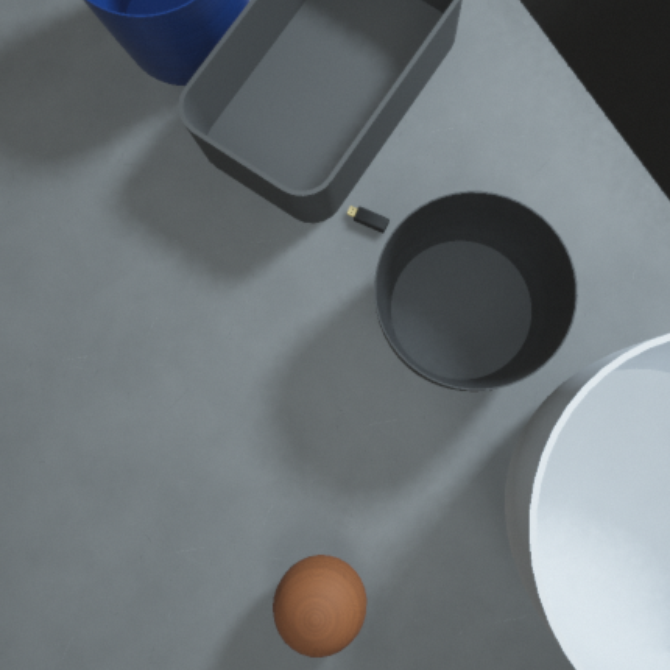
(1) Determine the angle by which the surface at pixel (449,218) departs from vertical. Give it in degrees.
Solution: 8
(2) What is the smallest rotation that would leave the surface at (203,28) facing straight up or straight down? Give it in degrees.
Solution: 87
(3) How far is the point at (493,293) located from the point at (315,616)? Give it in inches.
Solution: 11
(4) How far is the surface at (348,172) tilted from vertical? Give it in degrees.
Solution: 1
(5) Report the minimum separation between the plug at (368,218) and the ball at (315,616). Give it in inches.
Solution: 10
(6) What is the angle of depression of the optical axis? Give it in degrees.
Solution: 81
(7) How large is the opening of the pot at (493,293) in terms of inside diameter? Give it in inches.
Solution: 5
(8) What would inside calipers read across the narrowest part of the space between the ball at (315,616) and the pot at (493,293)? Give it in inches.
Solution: 6
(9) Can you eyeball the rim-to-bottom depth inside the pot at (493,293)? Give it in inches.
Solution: 3
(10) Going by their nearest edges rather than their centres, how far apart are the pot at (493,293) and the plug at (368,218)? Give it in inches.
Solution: 1
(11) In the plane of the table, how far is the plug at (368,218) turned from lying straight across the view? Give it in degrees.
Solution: 25
